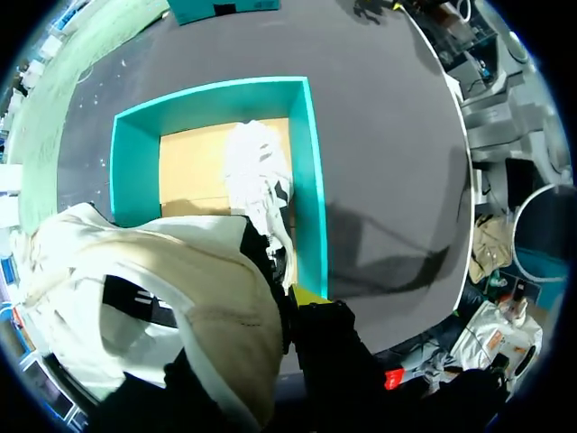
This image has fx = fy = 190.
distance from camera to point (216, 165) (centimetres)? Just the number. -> 33
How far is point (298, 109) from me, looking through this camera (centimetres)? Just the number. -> 25
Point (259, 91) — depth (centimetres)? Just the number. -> 23
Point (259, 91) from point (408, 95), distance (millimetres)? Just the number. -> 427
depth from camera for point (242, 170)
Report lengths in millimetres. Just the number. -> 261
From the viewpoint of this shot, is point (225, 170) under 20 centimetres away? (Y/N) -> N.
